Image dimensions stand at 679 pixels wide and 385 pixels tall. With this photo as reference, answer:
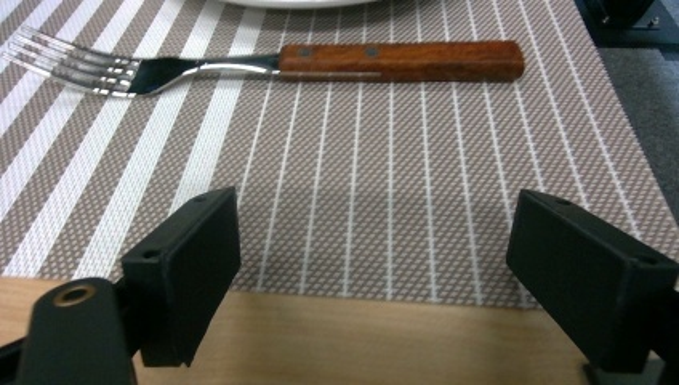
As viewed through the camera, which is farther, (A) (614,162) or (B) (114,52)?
(B) (114,52)

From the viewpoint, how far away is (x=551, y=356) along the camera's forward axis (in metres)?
0.09

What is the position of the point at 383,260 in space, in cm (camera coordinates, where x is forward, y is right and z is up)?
(10.6, 1.4, -2.0)

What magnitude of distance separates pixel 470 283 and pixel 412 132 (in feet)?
0.19

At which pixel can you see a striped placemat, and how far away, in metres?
(377, 199), 0.117 metres

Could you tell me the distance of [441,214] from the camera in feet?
0.37

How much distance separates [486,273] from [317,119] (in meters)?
0.08

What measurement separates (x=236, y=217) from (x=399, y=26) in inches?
4.95

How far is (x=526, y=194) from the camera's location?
0.278 feet

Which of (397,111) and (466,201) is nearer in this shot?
(466,201)

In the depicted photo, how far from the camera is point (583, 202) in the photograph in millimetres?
114

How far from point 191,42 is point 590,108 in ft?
0.57

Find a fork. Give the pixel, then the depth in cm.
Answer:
(265, 64), 14.7 cm

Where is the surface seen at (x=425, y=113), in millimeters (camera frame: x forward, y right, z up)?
(136, 34, 31)

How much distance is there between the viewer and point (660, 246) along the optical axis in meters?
0.10

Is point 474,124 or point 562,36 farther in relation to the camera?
point 562,36

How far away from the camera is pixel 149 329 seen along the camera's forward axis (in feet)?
0.21

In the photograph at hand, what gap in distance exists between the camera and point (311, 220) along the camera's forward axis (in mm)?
114

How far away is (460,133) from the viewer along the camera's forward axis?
0.13 metres
